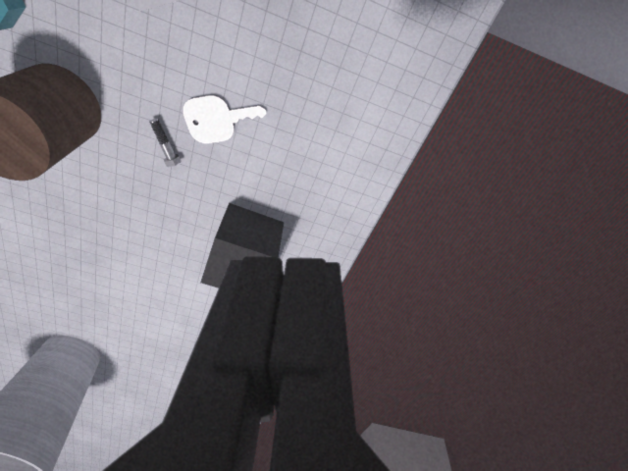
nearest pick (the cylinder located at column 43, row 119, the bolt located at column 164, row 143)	cylinder
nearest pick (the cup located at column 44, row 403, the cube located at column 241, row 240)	cube
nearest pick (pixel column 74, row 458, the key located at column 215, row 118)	key located at column 215, row 118
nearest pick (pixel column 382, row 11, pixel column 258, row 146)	pixel column 382, row 11
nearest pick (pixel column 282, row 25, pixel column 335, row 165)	pixel column 282, row 25
